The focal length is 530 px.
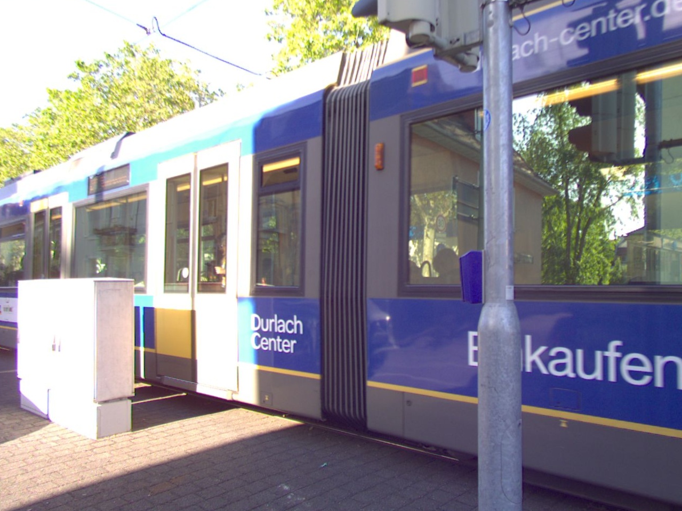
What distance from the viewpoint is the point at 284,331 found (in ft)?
14.7

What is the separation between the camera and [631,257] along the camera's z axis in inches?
105

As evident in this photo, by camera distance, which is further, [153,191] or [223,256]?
[153,191]

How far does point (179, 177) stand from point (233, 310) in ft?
5.77

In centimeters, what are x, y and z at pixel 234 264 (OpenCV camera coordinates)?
(-105, 9, 530)

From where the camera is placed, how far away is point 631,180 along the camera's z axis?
2694 millimetres

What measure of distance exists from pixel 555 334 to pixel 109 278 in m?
3.83

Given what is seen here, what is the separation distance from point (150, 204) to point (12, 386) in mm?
3361

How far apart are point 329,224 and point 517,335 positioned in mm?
1743

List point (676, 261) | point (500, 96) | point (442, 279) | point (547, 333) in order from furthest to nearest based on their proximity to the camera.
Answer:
point (442, 279)
point (547, 333)
point (676, 261)
point (500, 96)

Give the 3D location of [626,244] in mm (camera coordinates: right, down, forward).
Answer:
(1465, -56, 2695)

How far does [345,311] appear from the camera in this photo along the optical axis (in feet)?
13.2

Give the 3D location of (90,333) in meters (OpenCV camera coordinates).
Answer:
(-2.19, 0.66, 4.70)

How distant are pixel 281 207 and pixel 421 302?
1.65 meters

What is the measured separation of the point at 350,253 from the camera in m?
4.04

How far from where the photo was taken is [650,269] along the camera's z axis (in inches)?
105

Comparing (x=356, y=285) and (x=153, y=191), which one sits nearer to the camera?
(x=356, y=285)

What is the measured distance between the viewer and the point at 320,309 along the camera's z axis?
14.1 feet

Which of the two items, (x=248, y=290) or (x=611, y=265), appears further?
(x=248, y=290)

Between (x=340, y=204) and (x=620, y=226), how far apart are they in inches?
81.4

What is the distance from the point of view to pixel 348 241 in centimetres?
407

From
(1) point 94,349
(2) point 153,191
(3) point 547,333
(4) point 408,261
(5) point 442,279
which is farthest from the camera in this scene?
(2) point 153,191

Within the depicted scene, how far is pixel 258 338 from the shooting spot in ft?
15.6
